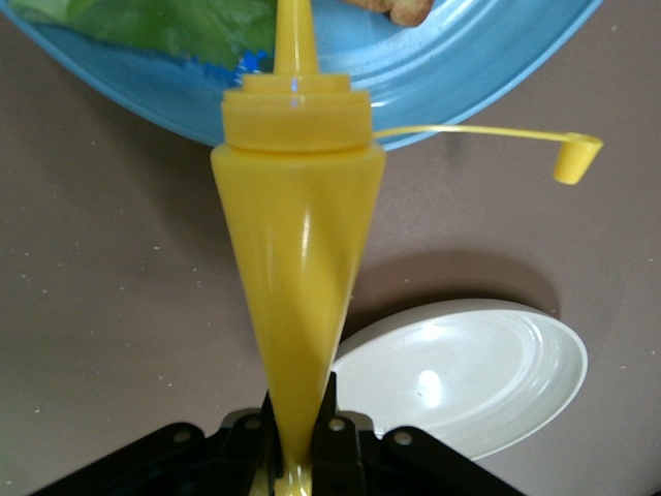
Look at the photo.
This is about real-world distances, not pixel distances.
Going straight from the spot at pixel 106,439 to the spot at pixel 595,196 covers fourteen inches.
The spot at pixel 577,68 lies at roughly six inches from the camera.
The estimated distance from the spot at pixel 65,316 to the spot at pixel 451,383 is ten inches.
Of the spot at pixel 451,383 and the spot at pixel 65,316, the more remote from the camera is the spot at pixel 451,383.
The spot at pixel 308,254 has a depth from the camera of three inches.
